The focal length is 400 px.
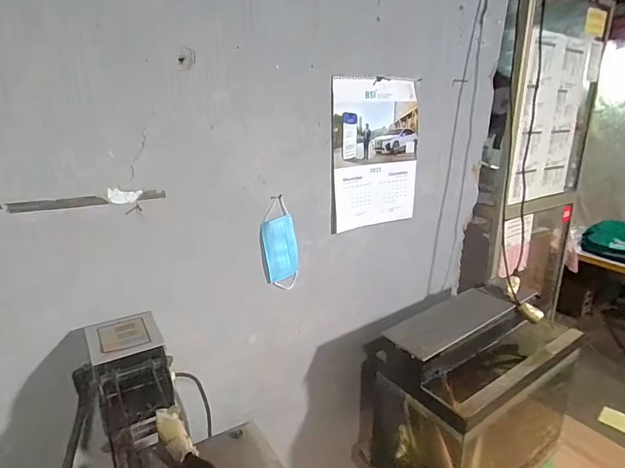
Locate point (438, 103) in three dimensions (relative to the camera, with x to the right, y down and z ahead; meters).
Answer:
(0.414, -0.430, 1.314)

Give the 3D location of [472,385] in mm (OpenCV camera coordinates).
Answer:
(561, 531, 1405)

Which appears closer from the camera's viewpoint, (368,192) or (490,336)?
(368,192)

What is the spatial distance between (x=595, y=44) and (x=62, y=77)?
186.0 centimetres

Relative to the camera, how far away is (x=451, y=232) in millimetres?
1501

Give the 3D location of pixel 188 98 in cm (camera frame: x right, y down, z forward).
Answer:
(-26.6, -28.9, 85.7)

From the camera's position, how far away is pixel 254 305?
1074 millimetres

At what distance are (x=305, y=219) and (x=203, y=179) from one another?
30.8cm

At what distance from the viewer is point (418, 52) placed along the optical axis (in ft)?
4.035

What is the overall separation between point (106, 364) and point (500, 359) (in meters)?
1.220

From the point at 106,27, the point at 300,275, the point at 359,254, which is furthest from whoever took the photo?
the point at 359,254

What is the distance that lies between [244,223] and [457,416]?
2.290 feet

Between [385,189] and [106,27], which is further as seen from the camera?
[385,189]

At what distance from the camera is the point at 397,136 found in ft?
3.894

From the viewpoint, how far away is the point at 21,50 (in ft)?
2.279

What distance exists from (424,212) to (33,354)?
1.150m

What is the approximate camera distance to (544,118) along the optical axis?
5.130 ft

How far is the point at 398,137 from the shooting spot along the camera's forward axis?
1189 millimetres

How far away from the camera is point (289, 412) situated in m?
1.194

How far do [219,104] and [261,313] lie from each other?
21.60 inches

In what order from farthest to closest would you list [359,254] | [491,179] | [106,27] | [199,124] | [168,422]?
[491,179] → [359,254] → [199,124] → [106,27] → [168,422]

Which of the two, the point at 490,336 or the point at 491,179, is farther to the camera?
the point at 491,179

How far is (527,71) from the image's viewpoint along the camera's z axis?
1360 millimetres
